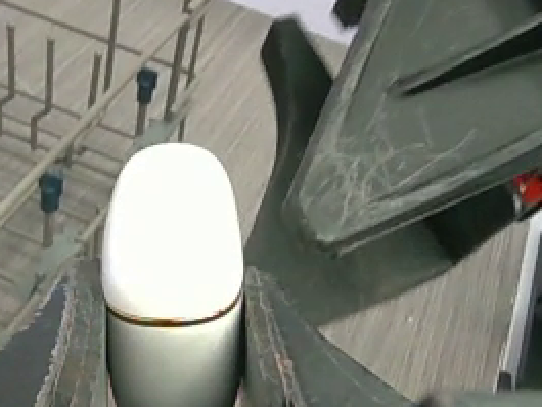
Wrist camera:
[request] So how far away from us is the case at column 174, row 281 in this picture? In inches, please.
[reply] 4.5 in.
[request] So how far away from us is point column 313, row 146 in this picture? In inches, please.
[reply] 6.0 in.
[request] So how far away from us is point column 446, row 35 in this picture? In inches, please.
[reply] 6.6 in.
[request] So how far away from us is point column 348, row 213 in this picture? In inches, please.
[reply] 5.7 in.
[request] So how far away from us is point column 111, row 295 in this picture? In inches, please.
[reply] 4.7 in.
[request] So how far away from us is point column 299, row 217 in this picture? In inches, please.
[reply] 5.7 in.
